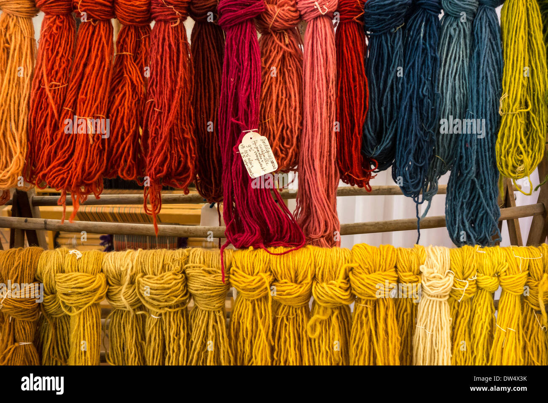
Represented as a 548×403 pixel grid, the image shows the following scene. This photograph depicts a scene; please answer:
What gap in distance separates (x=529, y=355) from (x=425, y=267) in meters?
0.35

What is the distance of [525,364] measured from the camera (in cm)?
93

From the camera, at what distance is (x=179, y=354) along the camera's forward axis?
0.90 m

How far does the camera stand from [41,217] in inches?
82.5

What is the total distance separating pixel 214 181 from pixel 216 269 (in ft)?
0.72

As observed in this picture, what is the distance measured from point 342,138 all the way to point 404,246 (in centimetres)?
133

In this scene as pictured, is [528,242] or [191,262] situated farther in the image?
[528,242]

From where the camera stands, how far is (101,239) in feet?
7.45

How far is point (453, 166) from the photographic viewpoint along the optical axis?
0.95m

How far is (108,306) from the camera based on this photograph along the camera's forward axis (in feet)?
8.03

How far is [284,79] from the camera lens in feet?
2.94

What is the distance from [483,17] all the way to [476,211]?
45cm

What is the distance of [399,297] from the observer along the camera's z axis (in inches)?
36.0

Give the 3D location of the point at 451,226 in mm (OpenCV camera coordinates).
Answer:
(444, 62, 966)

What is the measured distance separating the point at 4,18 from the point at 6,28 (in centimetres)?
2

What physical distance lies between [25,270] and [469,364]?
3.45 feet

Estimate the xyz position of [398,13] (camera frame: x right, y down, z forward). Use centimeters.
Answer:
(28, -42, 86)

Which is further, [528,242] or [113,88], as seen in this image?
[528,242]

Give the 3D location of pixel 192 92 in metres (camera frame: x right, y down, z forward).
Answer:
(-0.19, -0.26, 0.92)

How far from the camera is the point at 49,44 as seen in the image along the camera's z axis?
0.87 m
